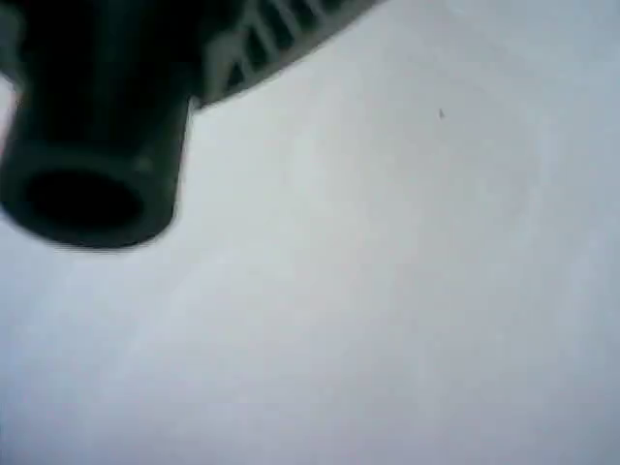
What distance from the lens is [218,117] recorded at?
186 millimetres

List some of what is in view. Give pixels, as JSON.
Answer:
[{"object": "black sleeve", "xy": [93, 179]}]
